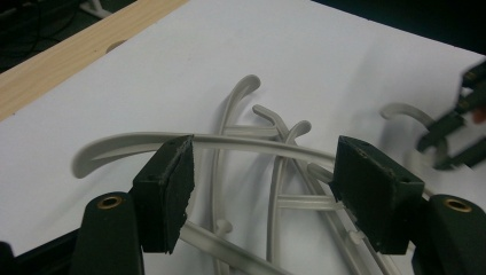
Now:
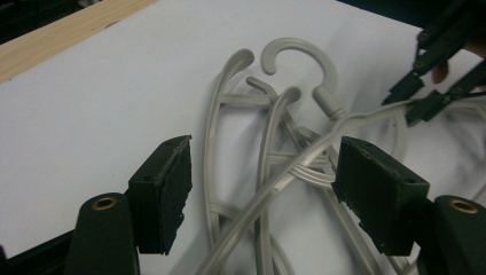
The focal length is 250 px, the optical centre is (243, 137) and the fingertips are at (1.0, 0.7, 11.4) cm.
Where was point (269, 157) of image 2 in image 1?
[281, 201]
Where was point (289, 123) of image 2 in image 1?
[300, 161]
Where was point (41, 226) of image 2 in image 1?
out of view
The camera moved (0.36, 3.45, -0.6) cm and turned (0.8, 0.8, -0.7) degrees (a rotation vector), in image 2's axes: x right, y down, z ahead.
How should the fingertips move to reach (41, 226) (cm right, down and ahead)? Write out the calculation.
In image 1: out of view, so can't triangulate
Estimated depth ≈ 16.9 cm
Right of the camera ≈ -13.8 cm
Down from the camera ≈ 6.1 cm
Offset = (right, down, depth) - fingertips = (-13.8, 6.1, 16.9) - (1.0, 0.7, 11.4) = (-14.8, 5.4, 5.5) cm
Is that point where the fingertips would close? no
